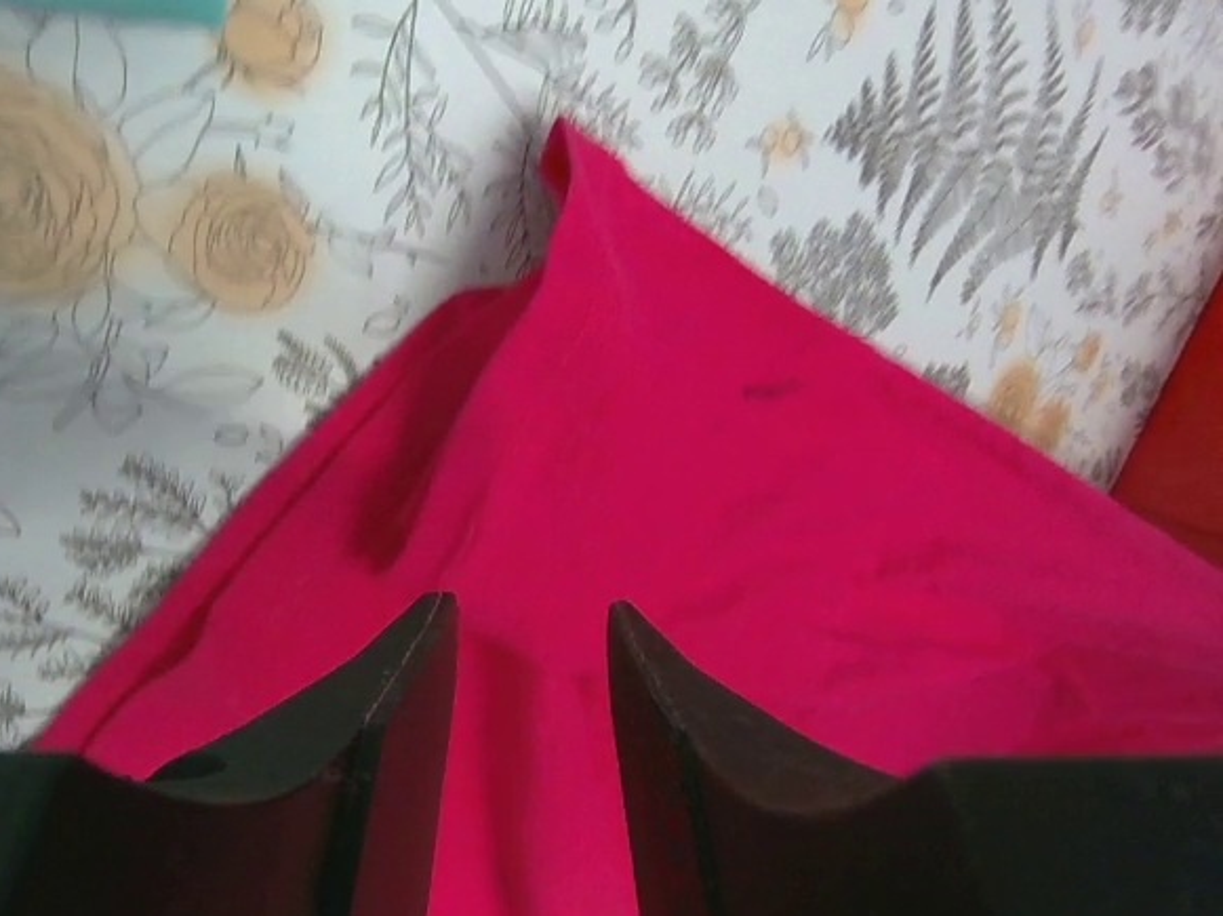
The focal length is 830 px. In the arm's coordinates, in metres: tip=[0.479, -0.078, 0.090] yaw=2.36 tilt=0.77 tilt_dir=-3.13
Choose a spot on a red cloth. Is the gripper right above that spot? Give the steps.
Red cloth: pixel (630, 426)
Spot straight below the gripper: (377, 508)
Gap right in the picture ≈ 0.075 m
Gap up in the picture ≈ 0.011 m
Picture right, in the arm's axes = (cos(yaw), sin(yaw)) = (cos(2.36), sin(2.36)) = (-0.710, 0.704)
Picture up, in the arm's axes = (-sin(yaw), cos(yaw)) = (-0.704, -0.710)
Move = gap right × picture right + gap up × picture up = 0.075 × (-0.710, 0.704) + 0.011 × (-0.704, -0.710) = (-0.061, 0.045) m
New position = tip + move = (0.479, -0.078) + (-0.061, 0.045) = (0.418, -0.033) m
Distance to move = √((-0.061)² + 0.045²) = 0.076 m
Lined up (within 0.02 m)? 0.076 ≥ 0.02, so no
